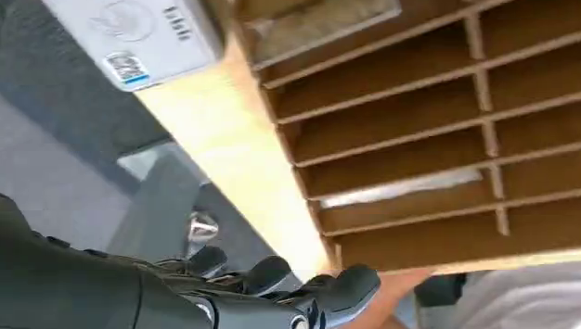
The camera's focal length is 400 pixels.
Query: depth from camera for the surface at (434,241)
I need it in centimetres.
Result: 25.0 centimetres
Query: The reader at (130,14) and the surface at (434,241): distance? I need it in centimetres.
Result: 22.9 centimetres
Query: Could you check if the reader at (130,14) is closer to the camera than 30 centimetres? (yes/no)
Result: yes
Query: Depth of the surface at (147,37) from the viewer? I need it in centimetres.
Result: 24.8 centimetres
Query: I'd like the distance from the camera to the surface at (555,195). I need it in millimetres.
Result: 214 millimetres
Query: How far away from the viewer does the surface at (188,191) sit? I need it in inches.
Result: 61.9 inches
